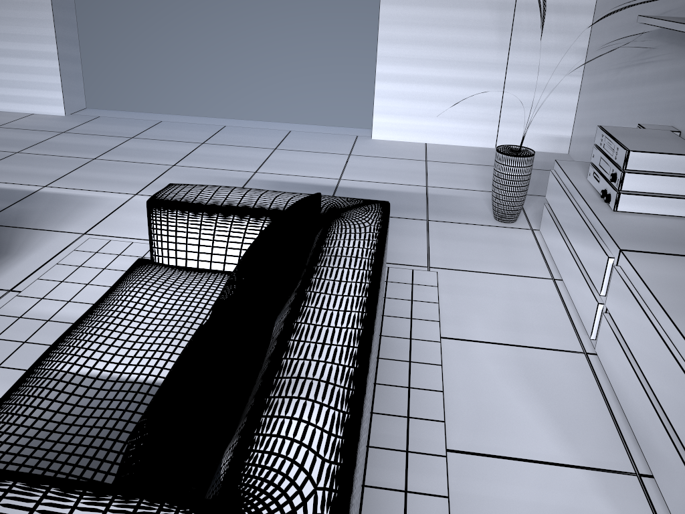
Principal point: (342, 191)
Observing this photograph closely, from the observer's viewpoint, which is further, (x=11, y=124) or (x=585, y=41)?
(x=11, y=124)

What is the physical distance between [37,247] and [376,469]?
2.11m

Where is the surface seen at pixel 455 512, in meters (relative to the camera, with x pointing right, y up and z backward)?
(0.30, -0.87, -1.59)

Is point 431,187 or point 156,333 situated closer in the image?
point 156,333

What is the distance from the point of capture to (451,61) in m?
4.84

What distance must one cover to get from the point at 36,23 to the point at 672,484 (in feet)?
18.2

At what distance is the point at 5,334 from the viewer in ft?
7.38

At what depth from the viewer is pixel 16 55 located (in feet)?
17.4

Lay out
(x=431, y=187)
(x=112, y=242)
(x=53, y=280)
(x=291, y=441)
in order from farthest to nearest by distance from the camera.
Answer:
(x=431, y=187)
(x=112, y=242)
(x=53, y=280)
(x=291, y=441)

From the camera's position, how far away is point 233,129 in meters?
5.25

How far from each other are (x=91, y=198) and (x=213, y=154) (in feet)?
3.69

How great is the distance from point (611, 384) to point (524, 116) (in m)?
3.19

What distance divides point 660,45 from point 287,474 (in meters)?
3.23

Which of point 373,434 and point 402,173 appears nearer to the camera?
point 373,434

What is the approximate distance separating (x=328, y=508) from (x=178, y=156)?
377 centimetres

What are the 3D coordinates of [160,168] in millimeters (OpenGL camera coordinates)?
(-1280, 158, -4156)

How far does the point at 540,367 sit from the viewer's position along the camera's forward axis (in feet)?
7.25

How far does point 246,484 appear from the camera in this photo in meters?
0.98

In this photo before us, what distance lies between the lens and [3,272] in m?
2.70

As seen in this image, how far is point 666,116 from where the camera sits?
3.14m

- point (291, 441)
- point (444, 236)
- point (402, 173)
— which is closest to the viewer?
point (291, 441)

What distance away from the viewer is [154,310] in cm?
191

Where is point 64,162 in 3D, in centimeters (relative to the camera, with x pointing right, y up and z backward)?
(-198, 21, -420)
